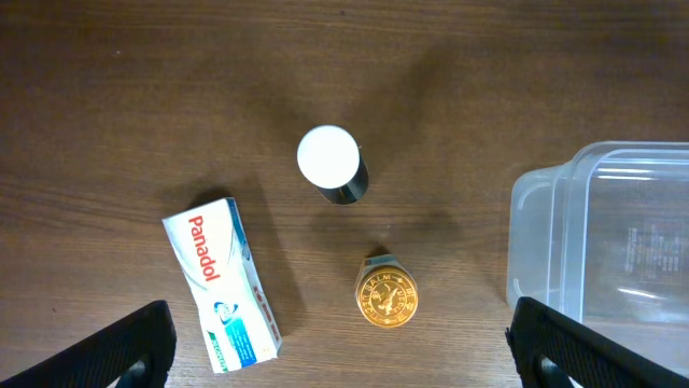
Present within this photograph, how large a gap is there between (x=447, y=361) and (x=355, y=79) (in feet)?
0.773

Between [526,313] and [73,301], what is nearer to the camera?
[526,313]

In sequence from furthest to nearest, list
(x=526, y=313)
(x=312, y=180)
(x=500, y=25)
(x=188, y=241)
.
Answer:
(x=500, y=25) > (x=188, y=241) > (x=312, y=180) > (x=526, y=313)

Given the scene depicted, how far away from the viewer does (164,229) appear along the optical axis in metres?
0.284

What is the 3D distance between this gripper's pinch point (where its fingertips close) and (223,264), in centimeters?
17.7

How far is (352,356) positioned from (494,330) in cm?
11.4

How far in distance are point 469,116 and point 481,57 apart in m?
0.048

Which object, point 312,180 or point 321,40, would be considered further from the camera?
point 321,40

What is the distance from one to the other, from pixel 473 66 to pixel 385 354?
0.782ft

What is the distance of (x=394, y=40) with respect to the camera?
278mm

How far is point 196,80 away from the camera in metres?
0.284

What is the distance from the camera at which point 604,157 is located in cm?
16.9

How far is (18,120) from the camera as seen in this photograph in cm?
28.9

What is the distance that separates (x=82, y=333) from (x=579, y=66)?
1.498ft

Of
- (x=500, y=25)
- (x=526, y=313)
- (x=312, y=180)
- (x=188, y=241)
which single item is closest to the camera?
(x=526, y=313)

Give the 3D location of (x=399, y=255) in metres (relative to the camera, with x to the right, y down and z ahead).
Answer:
(0.043, 0.048, 0.277)

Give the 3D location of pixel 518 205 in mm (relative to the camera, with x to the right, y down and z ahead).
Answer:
(136, 8, 273)

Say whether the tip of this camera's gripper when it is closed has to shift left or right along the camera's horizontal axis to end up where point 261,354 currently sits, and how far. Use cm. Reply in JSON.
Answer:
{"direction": "left", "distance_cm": 6.0}

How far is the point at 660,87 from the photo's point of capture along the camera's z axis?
0.887 feet

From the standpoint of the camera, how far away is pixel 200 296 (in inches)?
9.81

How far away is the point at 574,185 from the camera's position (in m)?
0.177

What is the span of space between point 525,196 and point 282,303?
210 millimetres

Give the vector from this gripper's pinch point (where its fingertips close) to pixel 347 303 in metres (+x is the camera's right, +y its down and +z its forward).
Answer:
(0.003, 0.053, 0.183)

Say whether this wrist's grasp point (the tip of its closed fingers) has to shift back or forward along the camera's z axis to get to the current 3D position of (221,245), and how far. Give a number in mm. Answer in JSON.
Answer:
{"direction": "forward", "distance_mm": 156}

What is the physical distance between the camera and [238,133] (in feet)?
0.926

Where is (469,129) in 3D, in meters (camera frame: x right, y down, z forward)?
(0.098, -0.051, 0.275)
